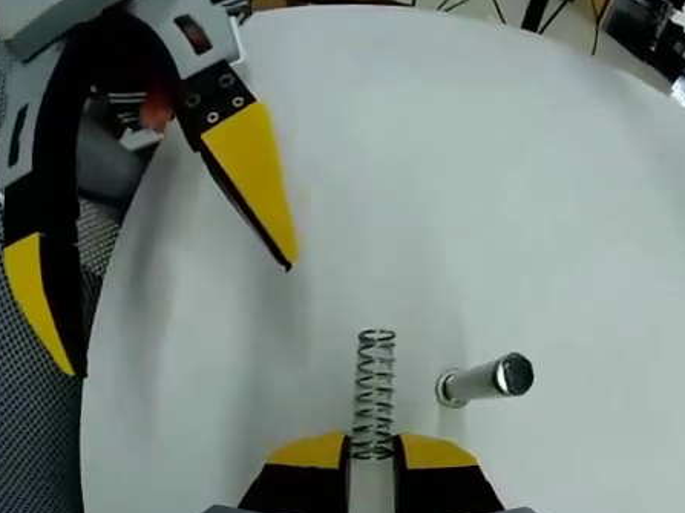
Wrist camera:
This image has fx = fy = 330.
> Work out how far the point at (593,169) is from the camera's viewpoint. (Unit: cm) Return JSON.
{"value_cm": 18.6}
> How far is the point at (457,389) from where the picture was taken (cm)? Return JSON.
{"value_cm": 10.5}
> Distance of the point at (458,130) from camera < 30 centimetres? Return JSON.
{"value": true}
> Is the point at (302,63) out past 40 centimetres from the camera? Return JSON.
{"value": false}
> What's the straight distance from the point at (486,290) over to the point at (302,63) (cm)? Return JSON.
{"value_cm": 23.4}
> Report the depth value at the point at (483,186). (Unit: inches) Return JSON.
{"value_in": 6.9}
